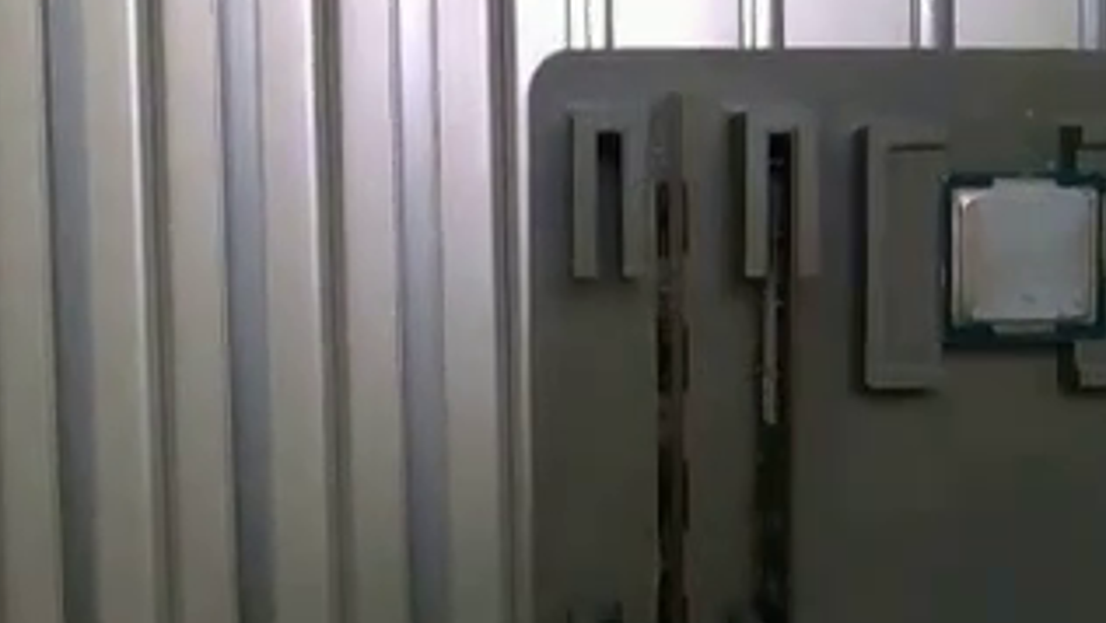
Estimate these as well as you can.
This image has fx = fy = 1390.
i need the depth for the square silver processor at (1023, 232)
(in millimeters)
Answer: approximately 296 mm
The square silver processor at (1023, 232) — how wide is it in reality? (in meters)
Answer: approximately 0.03 m
